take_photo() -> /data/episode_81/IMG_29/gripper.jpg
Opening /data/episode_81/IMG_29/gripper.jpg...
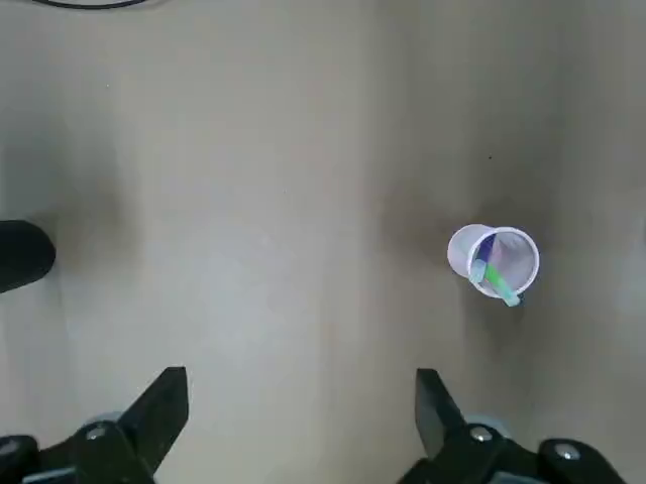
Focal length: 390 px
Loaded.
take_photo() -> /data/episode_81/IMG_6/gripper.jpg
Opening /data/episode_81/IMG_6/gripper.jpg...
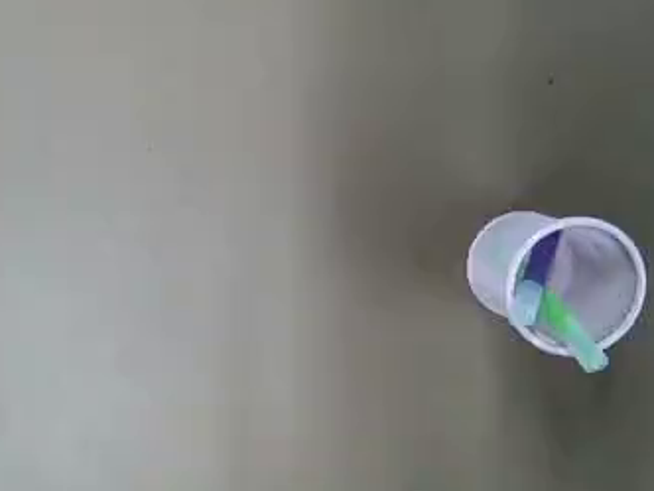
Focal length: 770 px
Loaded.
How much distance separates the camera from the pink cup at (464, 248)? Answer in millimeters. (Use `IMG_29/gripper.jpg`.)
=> approx. 512 mm
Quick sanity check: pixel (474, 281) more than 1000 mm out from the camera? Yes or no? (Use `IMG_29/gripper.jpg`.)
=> no
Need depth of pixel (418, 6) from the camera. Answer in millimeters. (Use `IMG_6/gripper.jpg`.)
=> approx. 568 mm
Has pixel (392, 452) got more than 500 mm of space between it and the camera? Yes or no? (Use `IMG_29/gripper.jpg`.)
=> yes
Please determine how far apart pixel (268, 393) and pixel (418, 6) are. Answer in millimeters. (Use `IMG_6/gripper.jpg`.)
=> approx. 309 mm
